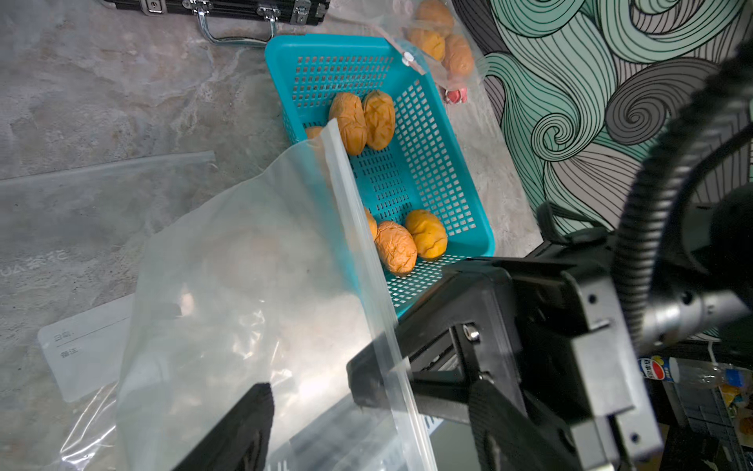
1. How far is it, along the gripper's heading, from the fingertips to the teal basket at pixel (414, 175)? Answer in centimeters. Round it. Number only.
43
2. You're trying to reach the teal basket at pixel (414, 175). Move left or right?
right
